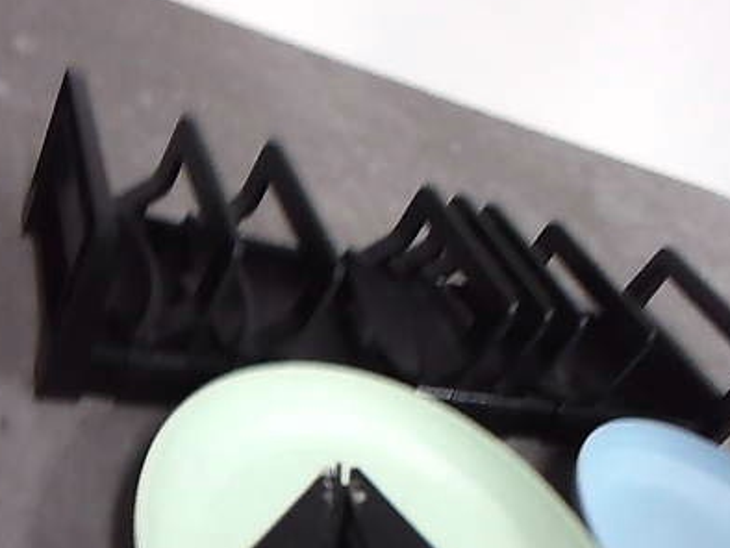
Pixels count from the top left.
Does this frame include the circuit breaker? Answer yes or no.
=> No.
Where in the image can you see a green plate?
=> (254, 456)
